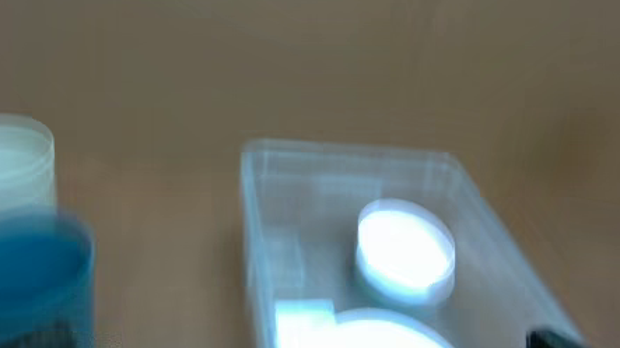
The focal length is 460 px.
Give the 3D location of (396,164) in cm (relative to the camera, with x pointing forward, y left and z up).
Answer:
(55.5, -10.5, 1.2)

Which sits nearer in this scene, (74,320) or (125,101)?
(74,320)

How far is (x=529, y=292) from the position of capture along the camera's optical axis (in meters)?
0.447

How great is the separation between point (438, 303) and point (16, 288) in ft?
1.507

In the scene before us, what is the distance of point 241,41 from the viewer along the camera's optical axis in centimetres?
59.1

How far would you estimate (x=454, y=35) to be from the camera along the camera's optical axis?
660 mm

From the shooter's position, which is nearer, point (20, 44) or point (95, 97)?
point (20, 44)

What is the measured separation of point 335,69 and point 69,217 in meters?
0.405

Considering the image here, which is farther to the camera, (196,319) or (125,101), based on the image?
(125,101)

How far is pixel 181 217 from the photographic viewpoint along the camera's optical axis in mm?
613

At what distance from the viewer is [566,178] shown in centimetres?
90.4

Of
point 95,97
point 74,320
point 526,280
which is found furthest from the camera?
point 95,97

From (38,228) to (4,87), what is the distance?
1.057ft

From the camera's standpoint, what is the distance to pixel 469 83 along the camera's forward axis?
2.347 feet

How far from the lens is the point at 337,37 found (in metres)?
0.620

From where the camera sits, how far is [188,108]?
630mm

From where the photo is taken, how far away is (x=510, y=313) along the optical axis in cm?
47.3

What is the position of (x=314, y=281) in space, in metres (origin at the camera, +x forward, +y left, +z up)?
(0.564, -0.005, -0.134)

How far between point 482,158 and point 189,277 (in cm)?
55.6

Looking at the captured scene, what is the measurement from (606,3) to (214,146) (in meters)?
0.624

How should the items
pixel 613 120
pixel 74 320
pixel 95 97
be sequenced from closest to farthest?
pixel 74 320
pixel 95 97
pixel 613 120

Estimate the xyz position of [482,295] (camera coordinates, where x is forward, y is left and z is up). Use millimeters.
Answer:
(519, -197, -139)

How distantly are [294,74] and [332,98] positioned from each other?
72 mm
